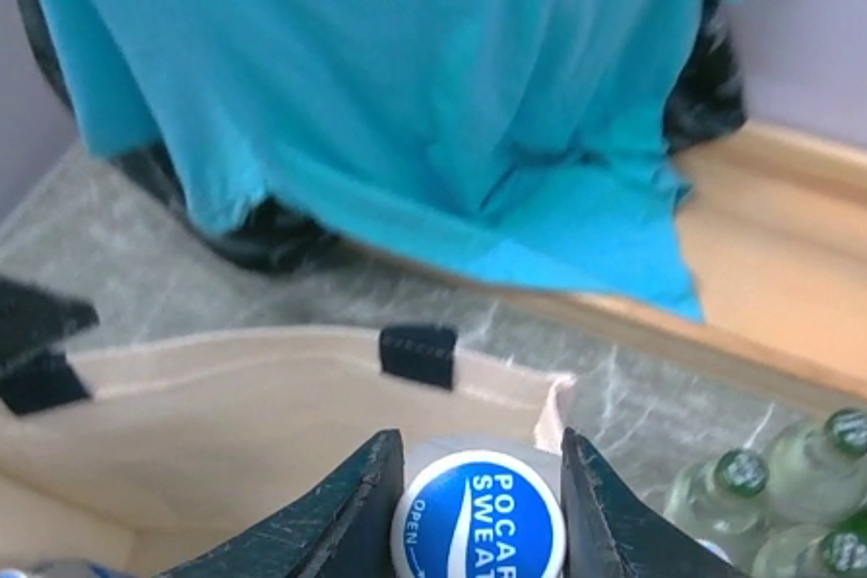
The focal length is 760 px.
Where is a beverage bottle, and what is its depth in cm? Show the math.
Location: (714, 505)
Edge pixels: (686, 469), (766, 523)
Span in the image = sqrt((766 - 686)**2 + (523 - 469)**2) = 97 px
Physical span ~ 5.5 cm
Distance = focal length * physical span / span in the image = 760 * 5.5 / 97 = 43.1 cm
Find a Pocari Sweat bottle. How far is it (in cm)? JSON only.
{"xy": [478, 540], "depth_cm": 12.3}
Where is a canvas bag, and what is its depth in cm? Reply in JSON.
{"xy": [202, 433], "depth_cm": 43.5}
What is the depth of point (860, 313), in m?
0.639
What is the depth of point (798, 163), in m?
0.684
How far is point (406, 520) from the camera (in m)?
0.125
